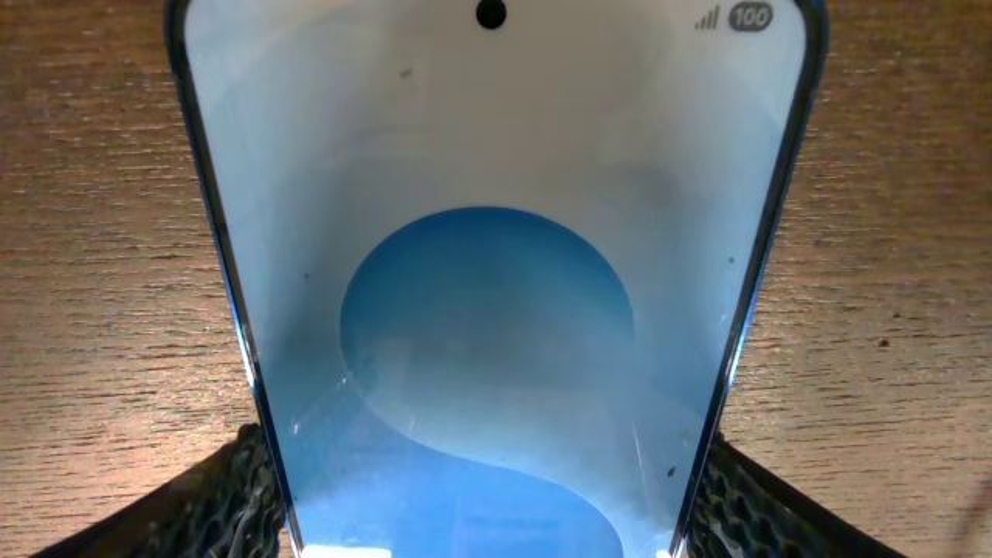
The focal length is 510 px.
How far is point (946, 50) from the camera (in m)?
0.07
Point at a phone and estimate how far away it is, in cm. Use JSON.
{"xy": [493, 165], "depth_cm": 6.0}
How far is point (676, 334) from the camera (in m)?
0.07
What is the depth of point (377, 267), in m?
0.07
